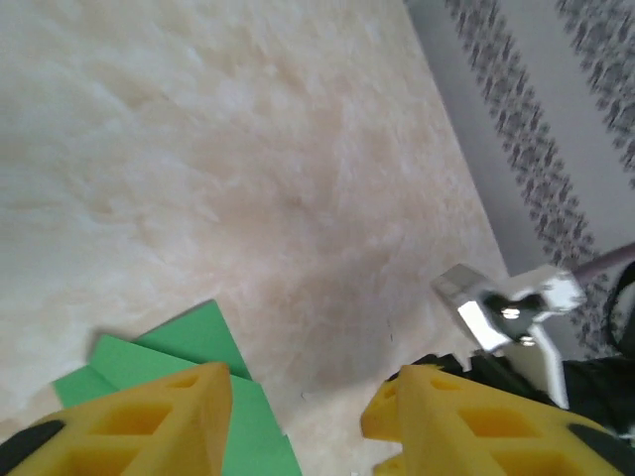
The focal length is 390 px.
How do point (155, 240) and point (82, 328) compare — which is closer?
point (82, 328)

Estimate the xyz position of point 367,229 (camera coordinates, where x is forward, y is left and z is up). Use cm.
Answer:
(38.8, -5.6, 1.2)

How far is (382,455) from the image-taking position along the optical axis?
315mm

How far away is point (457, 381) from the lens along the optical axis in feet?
0.27

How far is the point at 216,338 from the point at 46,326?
9.4 centimetres

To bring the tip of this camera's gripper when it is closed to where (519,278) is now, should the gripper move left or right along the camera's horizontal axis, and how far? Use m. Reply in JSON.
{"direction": "right", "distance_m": 0.107}

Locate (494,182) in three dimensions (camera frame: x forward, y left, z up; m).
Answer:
(0.645, -0.305, 0.097)

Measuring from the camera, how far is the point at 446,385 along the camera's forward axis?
0.08 metres

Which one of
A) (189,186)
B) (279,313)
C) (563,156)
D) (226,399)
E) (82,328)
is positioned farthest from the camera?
(563,156)

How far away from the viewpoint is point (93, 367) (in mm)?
199

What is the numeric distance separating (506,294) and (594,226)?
48.6 centimetres

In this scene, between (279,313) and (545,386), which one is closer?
(545,386)

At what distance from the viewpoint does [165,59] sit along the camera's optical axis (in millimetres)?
284

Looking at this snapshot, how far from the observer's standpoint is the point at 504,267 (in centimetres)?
59.0

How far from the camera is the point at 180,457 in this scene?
62 millimetres

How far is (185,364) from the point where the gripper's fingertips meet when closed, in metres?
0.16

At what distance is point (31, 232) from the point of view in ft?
0.65

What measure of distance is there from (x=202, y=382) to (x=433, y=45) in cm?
74.2

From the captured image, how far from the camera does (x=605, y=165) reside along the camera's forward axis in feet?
1.78

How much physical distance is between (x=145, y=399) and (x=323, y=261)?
0.27 m

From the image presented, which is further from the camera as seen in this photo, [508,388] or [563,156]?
[563,156]

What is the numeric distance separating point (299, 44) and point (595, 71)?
0.43 meters

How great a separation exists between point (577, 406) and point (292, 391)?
0.567 feet

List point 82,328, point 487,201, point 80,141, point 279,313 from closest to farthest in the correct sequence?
point 82,328
point 80,141
point 279,313
point 487,201

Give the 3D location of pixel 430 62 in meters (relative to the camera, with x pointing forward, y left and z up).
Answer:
(0.685, -0.210, 0.315)

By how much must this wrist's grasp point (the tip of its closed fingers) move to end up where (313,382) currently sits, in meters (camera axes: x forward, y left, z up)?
(0.196, -0.001, -0.071)

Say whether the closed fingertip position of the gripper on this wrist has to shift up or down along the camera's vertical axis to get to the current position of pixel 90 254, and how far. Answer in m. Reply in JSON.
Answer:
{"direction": "up", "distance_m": 0.027}
